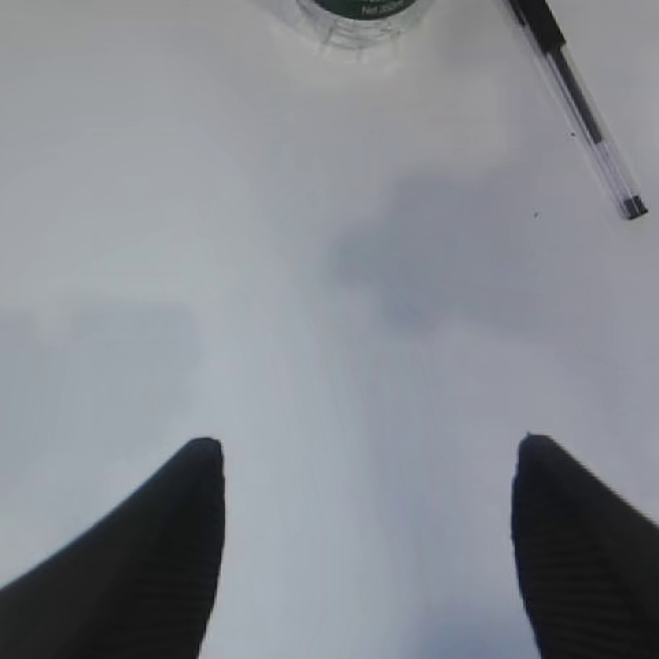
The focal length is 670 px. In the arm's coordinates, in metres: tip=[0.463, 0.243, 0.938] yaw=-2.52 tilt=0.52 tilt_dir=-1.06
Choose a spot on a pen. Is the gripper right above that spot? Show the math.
Pen: pixel (582, 109)
Where the gripper would land: (337, 440)
Offset right in the picture ≈ 0.105 m
Offset up in the picture ≈ 0.145 m
Picture right, in the arm's axes = (cos(yaw), sin(yaw)) = (cos(-2.52), sin(-2.52)) = (-0.813, -0.582)
Picture up, in the arm's axes = (-sin(yaw), cos(yaw)) = (0.582, -0.813)
Move = offset right * picture right + offset up * picture up = 0.105 * (-0.813, -0.582) + 0.145 * (0.582, -0.813) = (-0.001, -0.179) m
Goal = tip + move = (0.463, 0.243) + (-0.001, -0.179) = (0.462, 0.064) m
Length of the move = sqrt((-0.001)^2 + (-0.179)^2) = 0.179 m
Lined up (within 0.02 m)? 0.179 >= 0.02, so no
